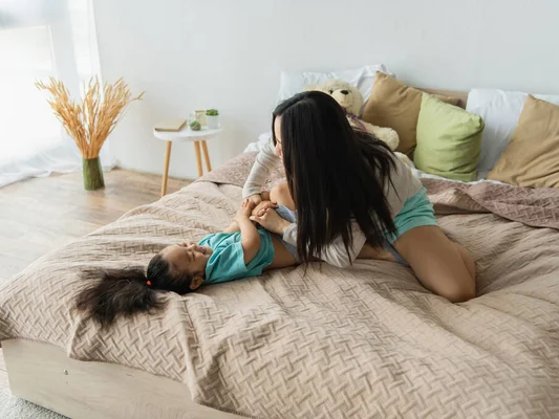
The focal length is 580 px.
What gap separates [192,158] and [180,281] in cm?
203

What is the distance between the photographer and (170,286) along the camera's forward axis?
1603mm

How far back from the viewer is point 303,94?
1501mm

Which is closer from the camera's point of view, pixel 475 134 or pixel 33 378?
pixel 33 378

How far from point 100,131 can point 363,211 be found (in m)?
2.27

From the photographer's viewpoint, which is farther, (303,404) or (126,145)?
(126,145)

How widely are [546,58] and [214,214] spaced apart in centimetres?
164

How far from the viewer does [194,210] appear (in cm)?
217

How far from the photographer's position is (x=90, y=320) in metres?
1.48

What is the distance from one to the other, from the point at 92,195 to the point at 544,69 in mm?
2479

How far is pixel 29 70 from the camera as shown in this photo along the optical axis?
11.7 feet

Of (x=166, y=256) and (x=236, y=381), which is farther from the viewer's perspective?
(x=166, y=256)

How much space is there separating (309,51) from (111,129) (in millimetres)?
1316

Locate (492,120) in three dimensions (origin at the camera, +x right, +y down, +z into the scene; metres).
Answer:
(0.93, -0.39, 2.55)

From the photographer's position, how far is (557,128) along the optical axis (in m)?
2.35

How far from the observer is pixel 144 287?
1541 millimetres

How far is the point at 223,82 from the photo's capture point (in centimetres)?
329

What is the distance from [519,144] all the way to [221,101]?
165 cm

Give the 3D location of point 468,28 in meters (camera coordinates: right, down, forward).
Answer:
(0.86, -0.83, 2.66)

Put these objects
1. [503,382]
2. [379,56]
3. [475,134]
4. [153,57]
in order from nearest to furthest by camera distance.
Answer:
[503,382] < [475,134] < [379,56] < [153,57]

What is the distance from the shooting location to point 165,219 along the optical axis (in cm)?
208

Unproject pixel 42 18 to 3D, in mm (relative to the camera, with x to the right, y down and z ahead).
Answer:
(-1438, -1161, 3525)

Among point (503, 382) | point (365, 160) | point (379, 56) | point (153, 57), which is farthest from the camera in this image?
point (153, 57)
